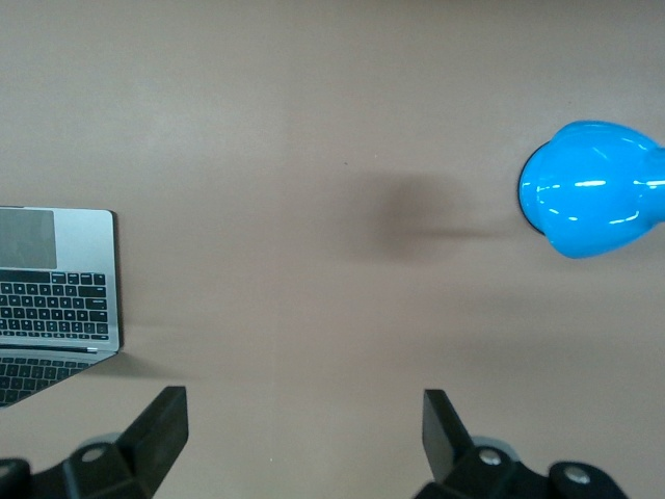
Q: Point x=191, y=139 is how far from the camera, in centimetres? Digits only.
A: 55.6
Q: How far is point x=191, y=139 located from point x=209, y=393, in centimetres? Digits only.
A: 37.5
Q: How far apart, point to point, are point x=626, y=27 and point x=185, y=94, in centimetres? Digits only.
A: 59.2
